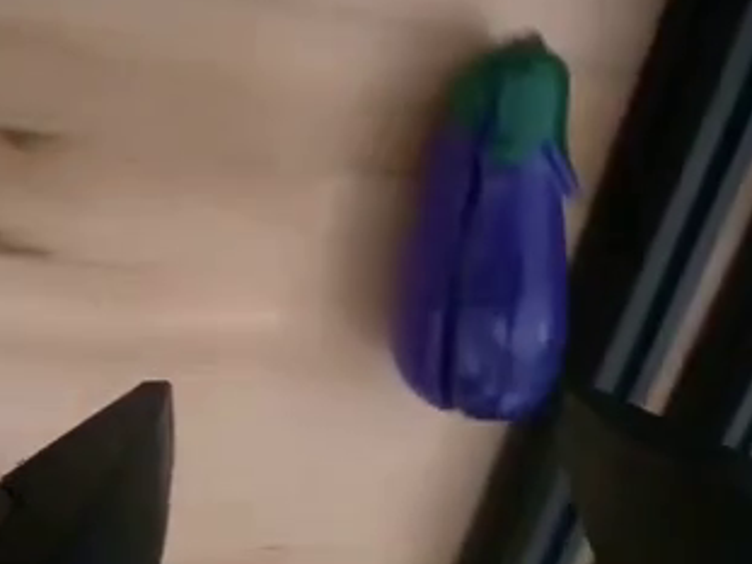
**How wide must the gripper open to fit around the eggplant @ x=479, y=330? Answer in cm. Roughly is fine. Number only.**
3

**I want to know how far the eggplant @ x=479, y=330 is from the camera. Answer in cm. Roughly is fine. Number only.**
16

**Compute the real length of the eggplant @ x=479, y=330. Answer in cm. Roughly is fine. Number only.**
8

